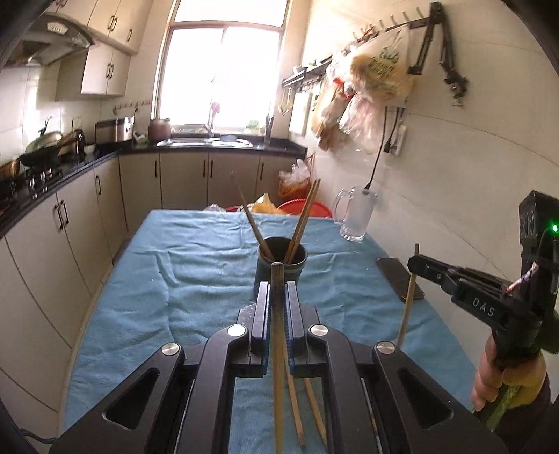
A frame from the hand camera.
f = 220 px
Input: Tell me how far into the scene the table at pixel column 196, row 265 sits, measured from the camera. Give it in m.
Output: around 0.427 m
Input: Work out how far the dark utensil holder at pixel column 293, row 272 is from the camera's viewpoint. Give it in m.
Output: around 0.329 m
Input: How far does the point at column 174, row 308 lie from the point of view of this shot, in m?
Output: around 0.318 m
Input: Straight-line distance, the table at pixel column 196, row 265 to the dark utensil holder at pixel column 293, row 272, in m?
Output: around 0.219 m
